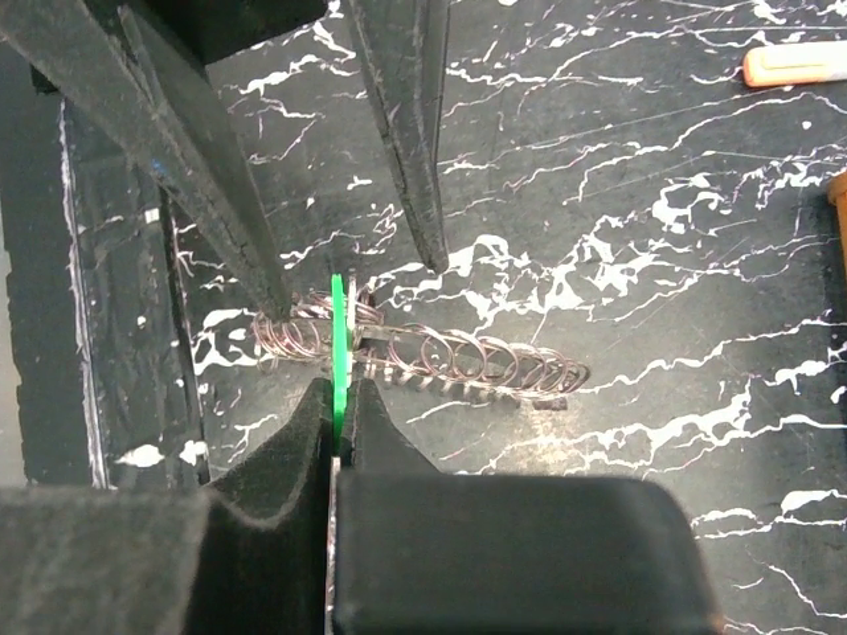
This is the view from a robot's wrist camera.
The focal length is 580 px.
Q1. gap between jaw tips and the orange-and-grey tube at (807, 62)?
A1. 37.6 cm

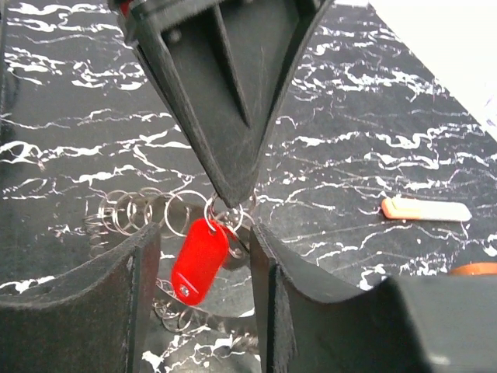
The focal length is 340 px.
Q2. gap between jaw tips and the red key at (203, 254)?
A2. 1.2 cm

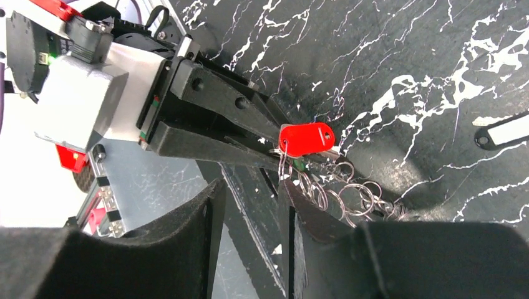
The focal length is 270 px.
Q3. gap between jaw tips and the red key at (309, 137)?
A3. 7.1 cm

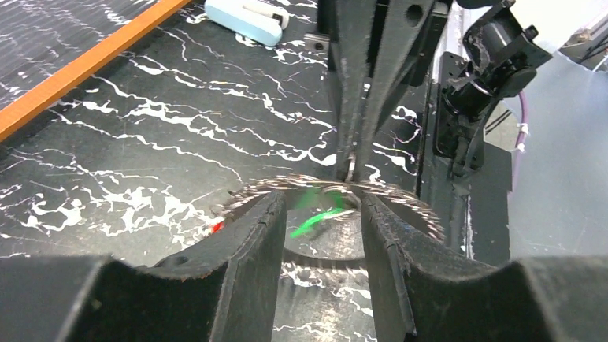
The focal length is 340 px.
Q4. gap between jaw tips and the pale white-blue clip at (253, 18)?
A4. 36.6 cm

